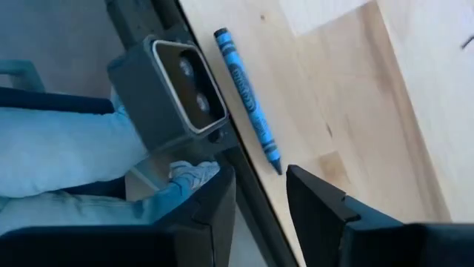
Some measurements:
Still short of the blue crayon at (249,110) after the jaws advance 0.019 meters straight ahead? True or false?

True

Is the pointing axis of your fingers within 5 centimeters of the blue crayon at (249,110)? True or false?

True

